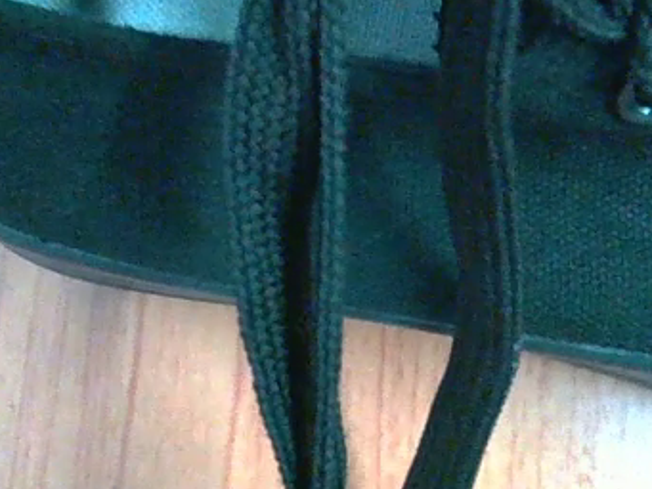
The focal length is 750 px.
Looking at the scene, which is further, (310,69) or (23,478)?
(23,478)

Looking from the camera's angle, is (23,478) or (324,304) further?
(23,478)

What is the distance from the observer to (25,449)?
0.442 ft

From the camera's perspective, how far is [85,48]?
0.08 meters

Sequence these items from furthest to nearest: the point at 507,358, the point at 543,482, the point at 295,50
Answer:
the point at 543,482 → the point at 507,358 → the point at 295,50

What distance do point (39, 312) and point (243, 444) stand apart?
0.04 metres

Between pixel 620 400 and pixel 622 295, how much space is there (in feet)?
0.13

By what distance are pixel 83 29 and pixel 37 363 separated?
0.249 feet

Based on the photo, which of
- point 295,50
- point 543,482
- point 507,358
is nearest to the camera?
point 295,50

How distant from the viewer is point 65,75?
8.6 cm

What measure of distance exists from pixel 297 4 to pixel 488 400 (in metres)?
0.05

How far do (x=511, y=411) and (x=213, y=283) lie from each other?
0.06 m

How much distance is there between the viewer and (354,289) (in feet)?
0.34

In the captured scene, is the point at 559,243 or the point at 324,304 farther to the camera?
the point at 559,243

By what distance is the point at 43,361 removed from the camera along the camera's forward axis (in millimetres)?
136

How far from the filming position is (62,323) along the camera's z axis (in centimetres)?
13.7

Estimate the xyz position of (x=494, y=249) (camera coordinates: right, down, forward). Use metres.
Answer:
(0.019, 0.001, 0.084)

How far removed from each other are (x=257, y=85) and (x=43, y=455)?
97 millimetres

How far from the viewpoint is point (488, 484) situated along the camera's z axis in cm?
12.8

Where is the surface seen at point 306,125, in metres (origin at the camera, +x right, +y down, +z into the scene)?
(-0.002, -0.011, 0.070)

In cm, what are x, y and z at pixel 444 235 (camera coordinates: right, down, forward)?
(1.6, -0.1, 9.9)

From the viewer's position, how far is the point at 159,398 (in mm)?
134

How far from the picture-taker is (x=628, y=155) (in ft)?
0.30
